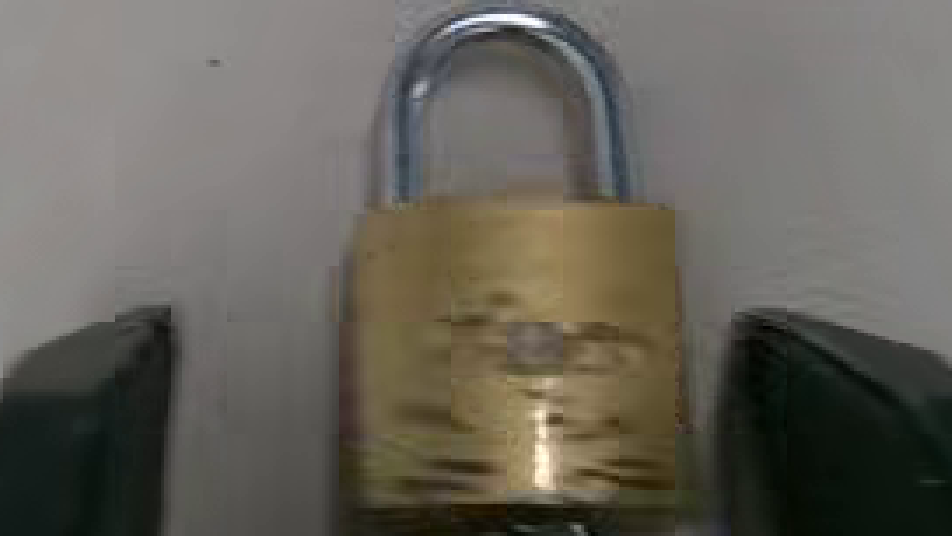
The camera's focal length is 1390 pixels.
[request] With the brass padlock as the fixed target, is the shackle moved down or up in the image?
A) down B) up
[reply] A)
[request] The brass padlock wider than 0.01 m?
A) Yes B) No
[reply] A)
